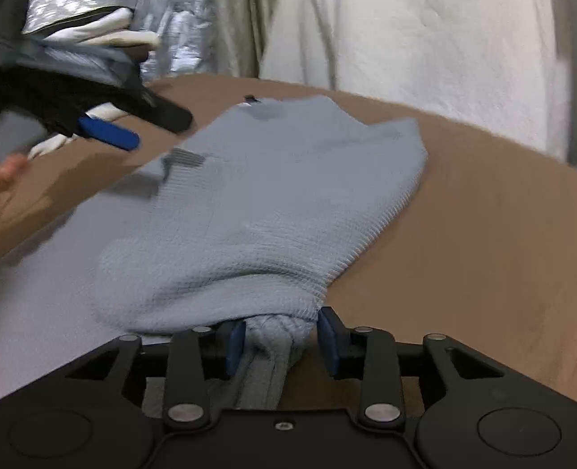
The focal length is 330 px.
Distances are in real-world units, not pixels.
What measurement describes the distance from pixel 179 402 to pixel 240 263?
92 mm

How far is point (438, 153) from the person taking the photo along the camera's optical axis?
28.7 centimetres

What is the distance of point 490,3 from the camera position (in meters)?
0.37

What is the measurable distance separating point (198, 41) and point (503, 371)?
4.160ft

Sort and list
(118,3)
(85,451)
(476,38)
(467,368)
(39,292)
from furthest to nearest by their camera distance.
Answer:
(118,3) → (476,38) → (39,292) → (467,368) → (85,451)

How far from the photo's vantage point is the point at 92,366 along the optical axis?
73 mm

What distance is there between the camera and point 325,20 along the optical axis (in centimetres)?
64.2

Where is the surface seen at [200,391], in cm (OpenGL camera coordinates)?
(-1.9, -3.4, -6.4)

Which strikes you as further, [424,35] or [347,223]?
[424,35]

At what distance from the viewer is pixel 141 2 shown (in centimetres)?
93.3

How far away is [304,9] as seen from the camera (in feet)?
2.31

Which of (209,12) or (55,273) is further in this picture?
(209,12)

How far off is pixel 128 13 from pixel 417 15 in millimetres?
511

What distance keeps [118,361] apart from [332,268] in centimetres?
11.5

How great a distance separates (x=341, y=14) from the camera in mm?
572

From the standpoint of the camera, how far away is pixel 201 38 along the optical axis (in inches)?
40.47

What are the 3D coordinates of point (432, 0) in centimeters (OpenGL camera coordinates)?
(25.3, 40.6, -43.5)
